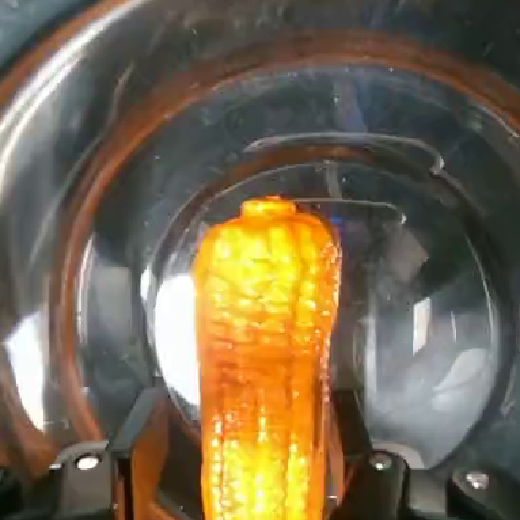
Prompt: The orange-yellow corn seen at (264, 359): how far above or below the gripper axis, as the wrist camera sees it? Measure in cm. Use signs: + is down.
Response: -1.9

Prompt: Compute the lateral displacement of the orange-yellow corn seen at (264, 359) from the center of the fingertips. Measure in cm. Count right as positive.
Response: 0.4

